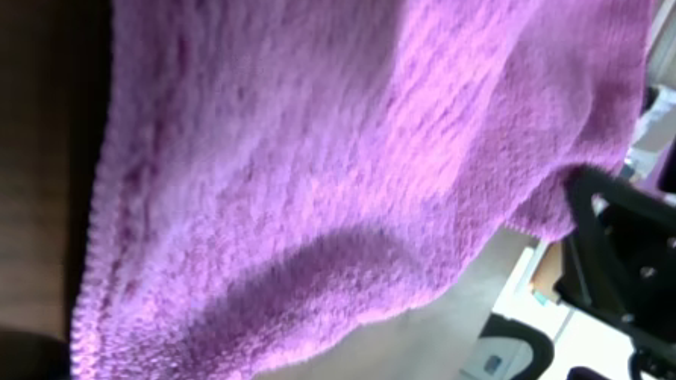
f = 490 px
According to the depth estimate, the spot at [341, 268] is 150 millimeters from the camera.
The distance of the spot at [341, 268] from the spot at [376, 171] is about 32 millimeters.
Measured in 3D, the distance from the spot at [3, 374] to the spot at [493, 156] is 183 millimeters.
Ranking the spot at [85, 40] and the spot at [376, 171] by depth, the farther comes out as the spot at [376, 171].
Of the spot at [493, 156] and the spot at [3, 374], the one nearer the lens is the spot at [3, 374].
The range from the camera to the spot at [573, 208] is 246 millimeters.
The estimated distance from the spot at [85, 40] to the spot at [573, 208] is 234 millimeters.
